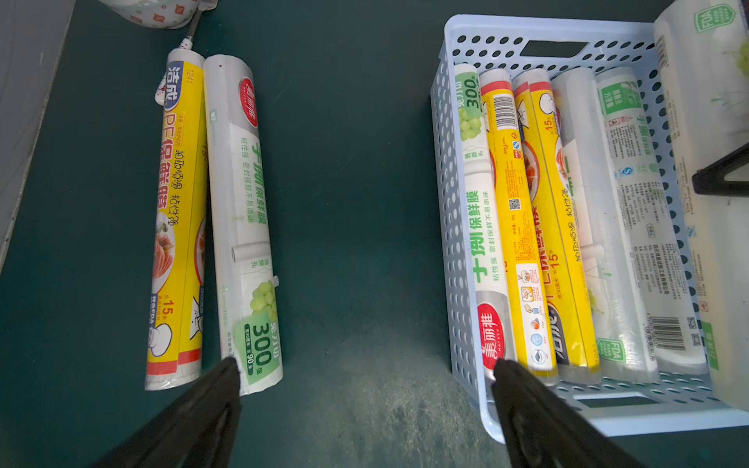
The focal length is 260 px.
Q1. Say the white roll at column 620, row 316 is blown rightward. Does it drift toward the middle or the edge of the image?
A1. The edge.

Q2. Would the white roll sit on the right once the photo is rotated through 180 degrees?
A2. No.

